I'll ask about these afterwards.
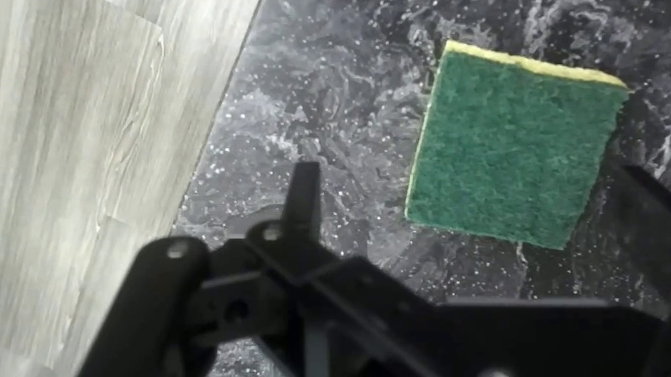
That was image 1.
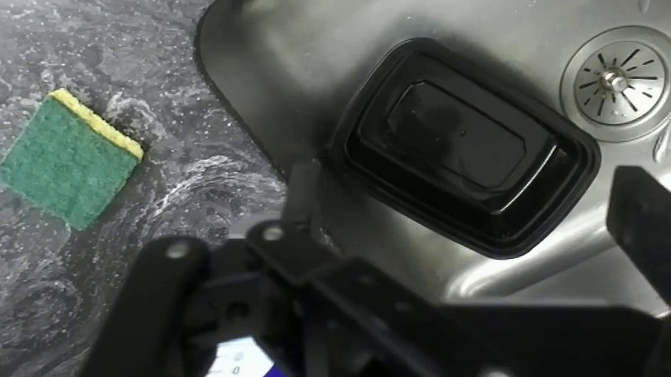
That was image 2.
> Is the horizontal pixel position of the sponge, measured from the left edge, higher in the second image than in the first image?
No.
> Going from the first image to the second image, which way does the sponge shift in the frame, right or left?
Left.
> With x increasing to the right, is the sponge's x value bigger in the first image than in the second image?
Yes.
